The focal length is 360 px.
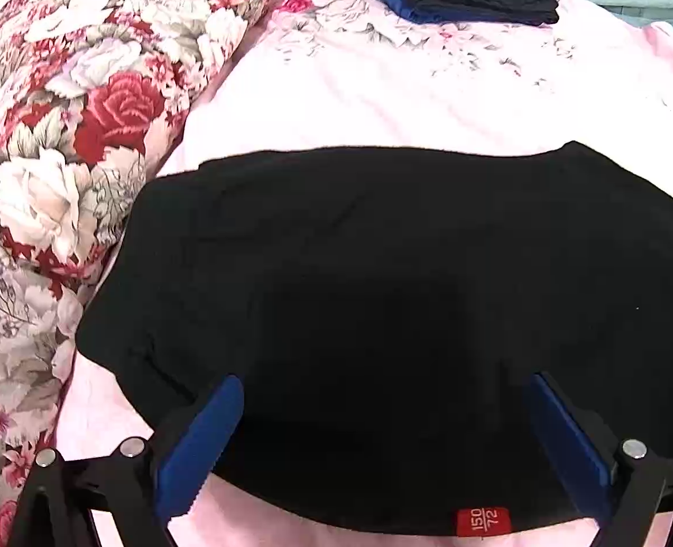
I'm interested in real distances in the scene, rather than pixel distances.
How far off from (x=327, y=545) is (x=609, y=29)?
0.71m

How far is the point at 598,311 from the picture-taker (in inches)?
6.12

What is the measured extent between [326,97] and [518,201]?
172mm

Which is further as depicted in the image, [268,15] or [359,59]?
[268,15]

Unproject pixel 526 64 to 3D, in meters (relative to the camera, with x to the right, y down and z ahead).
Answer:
(0.196, -0.226, 0.291)

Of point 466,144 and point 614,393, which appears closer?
point 614,393

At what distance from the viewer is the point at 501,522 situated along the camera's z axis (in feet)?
0.32

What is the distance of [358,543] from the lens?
11.2 centimetres

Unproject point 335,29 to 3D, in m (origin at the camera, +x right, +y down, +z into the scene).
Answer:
(-0.010, -0.266, 0.321)

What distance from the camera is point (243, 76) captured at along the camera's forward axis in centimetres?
28.7

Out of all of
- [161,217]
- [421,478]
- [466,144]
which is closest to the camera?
[421,478]

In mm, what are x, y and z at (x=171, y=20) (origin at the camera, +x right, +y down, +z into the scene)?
(-140, -200, 208)

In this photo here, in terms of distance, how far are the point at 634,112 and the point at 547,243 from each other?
280 mm

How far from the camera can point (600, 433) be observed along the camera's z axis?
0.07 metres

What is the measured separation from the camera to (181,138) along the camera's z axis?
0.830 feet

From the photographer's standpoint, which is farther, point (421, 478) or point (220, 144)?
point (220, 144)

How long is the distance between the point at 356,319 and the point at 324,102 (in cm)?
18.9

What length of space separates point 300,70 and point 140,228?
0.678ft

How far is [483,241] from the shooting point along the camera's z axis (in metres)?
0.18

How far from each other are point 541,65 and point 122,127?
397 mm

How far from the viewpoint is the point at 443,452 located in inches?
4.79

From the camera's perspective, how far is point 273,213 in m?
0.19

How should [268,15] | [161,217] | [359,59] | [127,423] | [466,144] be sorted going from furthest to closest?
1. [268,15]
2. [359,59]
3. [466,144]
4. [161,217]
5. [127,423]
